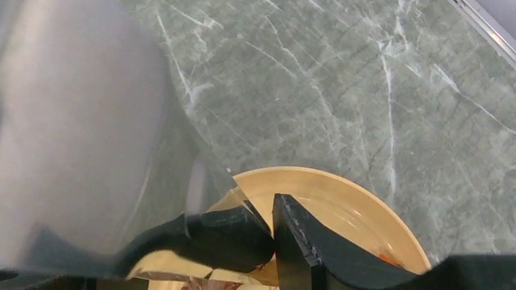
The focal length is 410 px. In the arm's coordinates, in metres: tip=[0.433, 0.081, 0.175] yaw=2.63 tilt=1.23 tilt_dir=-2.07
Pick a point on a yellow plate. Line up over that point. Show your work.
Yellow plate: at (362, 210)
Where the gripper would land: (235, 255)
Error right in the picture ≈ 0.093 m
Error up in the picture ≈ 0.029 m
Picture right, in the arm's axes = (cos(yaw), sin(yaw)) = (cos(2.63), sin(2.63)) = (-0.872, 0.490)
Picture up, in the arm's axes = (-sin(yaw), cos(yaw)) = (-0.490, -0.872)
Move = error right × picture right + error up × picture up = 0.093 × (-0.872, 0.490) + 0.029 × (-0.490, -0.872) = (-0.095, 0.020) m
Target = tip + move = (0.433, 0.081) + (-0.095, 0.020) = (0.338, 0.101) m
Length of the move = √((-0.095)² + 0.020²) = 0.097 m
Already lined up (within 0.02 m)? 0.097 ≥ 0.02, so no
